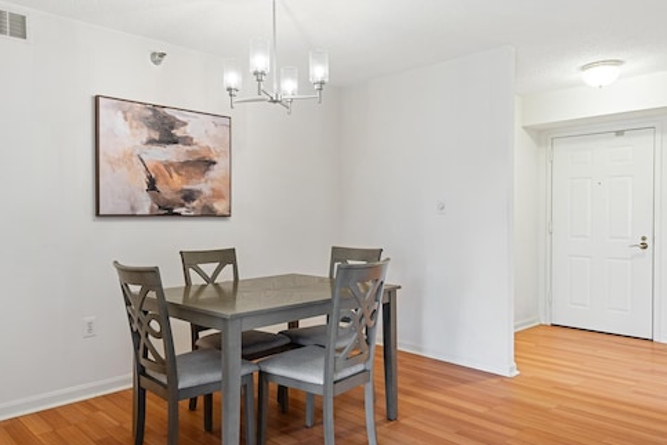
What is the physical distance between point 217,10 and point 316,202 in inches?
84.3

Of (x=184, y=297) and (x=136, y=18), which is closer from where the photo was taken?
(x=184, y=297)

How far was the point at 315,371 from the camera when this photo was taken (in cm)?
238

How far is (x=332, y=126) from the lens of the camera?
5.03m

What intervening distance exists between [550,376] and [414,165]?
6.46 feet

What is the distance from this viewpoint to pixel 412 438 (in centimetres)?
273

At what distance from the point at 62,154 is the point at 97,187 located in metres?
0.29

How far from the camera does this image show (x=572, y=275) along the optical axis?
5550 mm

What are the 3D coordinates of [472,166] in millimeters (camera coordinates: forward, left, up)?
(4096, -1087, 438)

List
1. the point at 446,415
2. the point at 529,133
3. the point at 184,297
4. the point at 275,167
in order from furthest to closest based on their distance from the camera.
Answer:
the point at 529,133 > the point at 275,167 > the point at 446,415 > the point at 184,297

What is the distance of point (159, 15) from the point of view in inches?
125

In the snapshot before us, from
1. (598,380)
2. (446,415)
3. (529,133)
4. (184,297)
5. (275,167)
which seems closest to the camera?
(184,297)

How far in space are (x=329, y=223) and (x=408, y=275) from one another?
95cm

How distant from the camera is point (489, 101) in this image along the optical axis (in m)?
3.98

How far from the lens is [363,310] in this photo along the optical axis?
8.01ft

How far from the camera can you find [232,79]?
2.78m

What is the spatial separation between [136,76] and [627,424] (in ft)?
12.4

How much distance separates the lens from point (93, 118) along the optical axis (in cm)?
329

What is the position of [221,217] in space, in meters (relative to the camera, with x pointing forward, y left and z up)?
(4.02, 0.89, 0.04)

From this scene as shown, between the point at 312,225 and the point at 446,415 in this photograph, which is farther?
the point at 312,225

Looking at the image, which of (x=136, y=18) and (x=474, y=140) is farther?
(x=474, y=140)

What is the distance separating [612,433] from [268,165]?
121 inches

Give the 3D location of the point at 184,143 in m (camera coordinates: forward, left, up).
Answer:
(3.74, 1.11, 0.59)
